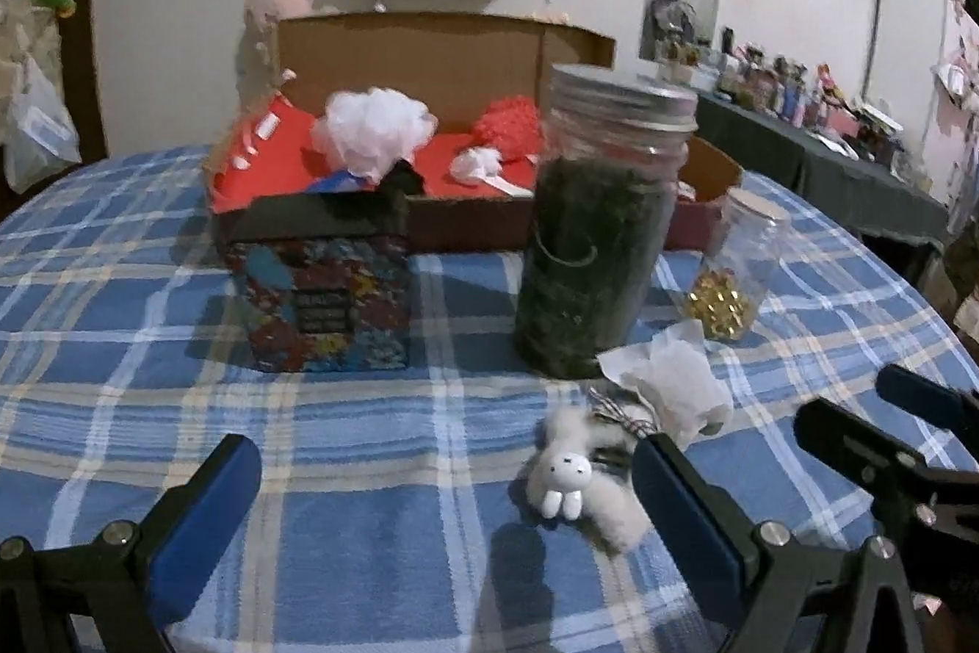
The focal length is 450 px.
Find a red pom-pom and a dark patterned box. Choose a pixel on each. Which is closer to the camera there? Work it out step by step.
Red pom-pom: at (510, 125), depth ≈ 39.0 cm
Dark patterned box: at (319, 265), depth ≈ 15.9 cm
Compare the depths: 15.9 < 39.0
Closer to the camera: dark patterned box
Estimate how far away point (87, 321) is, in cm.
19.9
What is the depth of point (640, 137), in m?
0.129
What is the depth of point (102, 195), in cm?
34.8
